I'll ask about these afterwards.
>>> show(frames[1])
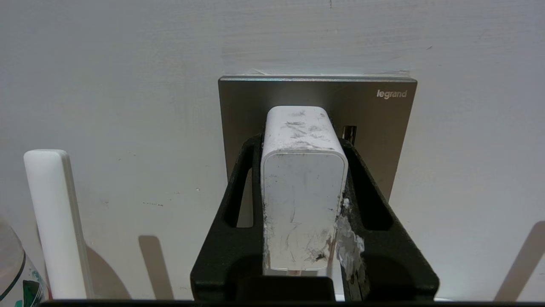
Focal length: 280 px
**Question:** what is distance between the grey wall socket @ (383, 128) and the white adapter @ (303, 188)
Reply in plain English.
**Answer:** roughly 0.057 m

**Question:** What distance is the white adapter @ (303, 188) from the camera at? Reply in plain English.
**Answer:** Roughly 0.101 m from the viewpoint.

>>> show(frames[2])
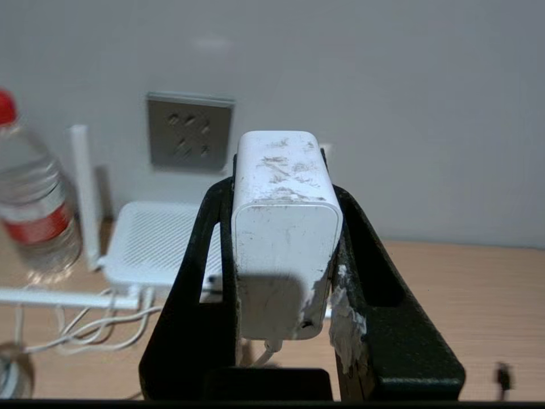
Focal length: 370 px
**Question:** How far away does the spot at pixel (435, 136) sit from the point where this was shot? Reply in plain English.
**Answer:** Roughly 0.480 m.

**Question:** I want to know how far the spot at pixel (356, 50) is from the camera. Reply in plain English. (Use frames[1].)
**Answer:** 0.124 m from the camera.

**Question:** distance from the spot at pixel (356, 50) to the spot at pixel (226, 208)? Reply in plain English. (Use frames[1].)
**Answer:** My estimate is 0.090 m.

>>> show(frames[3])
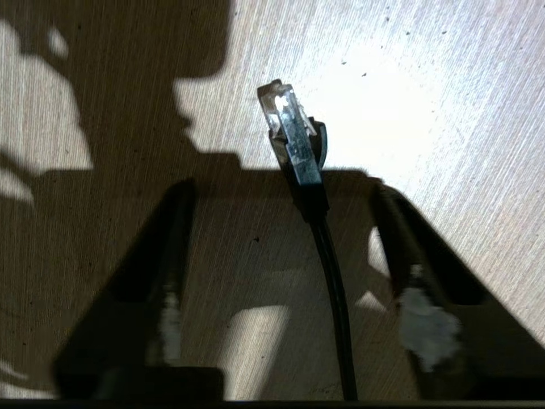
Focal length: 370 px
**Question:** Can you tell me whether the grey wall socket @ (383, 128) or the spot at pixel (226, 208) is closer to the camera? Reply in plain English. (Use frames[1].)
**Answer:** The spot at pixel (226, 208), it seems.

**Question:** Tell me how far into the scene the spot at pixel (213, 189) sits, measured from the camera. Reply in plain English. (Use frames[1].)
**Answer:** Somewhere near 0.162 m.

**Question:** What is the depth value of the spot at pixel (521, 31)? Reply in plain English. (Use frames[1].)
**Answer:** It's about 0.117 m away.

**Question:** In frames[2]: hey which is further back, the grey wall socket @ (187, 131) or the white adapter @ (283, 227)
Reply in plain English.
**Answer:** The grey wall socket, I'd say.

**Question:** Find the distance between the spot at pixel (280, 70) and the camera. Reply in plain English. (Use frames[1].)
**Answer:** The spot at pixel (280, 70) sits about 0.130 m away.

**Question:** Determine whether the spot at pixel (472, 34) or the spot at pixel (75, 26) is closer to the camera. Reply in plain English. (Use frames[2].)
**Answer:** The spot at pixel (75, 26) is nearer the lens.

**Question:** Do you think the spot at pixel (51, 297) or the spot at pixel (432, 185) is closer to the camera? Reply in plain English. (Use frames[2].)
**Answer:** The spot at pixel (51, 297).

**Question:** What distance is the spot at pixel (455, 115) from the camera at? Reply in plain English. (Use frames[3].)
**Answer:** I'd estimate 0.125 m.

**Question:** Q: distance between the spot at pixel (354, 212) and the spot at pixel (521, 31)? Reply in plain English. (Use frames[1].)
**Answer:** My estimate is 0.111 m.

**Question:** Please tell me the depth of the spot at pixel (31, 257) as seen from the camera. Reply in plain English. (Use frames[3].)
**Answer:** Depth: 0.137 m.

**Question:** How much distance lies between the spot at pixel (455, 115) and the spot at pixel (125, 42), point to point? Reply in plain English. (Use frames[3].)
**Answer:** ~0.109 m

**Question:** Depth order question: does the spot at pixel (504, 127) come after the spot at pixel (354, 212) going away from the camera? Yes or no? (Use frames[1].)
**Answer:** Yes

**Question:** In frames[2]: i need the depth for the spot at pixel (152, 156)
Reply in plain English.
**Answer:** I'd estimate 0.425 m.

